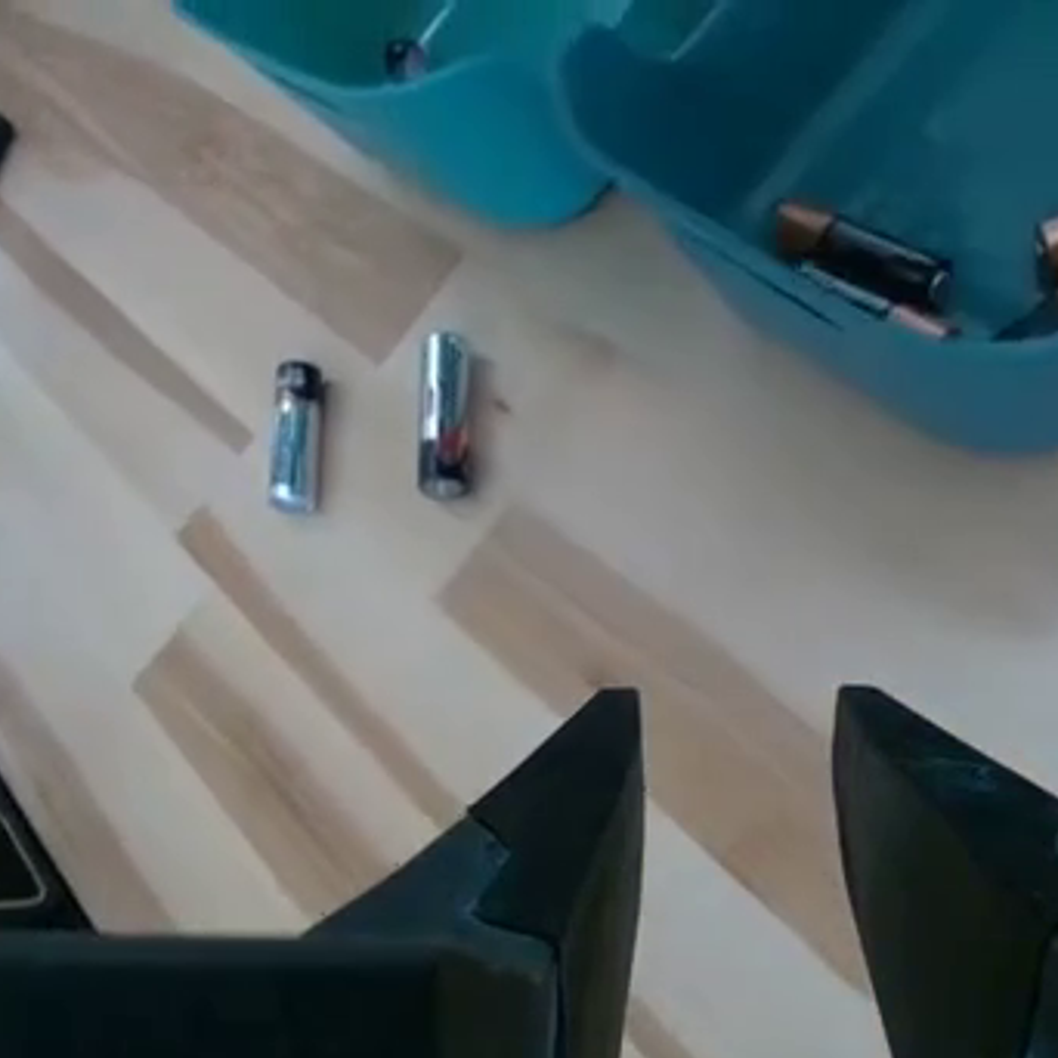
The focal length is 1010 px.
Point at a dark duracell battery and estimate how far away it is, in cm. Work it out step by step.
Location: (864, 258)
Endpoints: (778, 222), (950, 293)
Span in the image = sqrt((950 - 778)**2 + (293 - 222)**2) = 186 px
Real span ~ 4.9 cm
Depth = focal length * real span / span in the image = 1010 * 4.9 / 186 = 26.6 cm
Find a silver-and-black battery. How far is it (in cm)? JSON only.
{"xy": [301, 385], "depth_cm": 32.1}
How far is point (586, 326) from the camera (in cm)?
29.8
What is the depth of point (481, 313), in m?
0.316
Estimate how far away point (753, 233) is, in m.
0.278
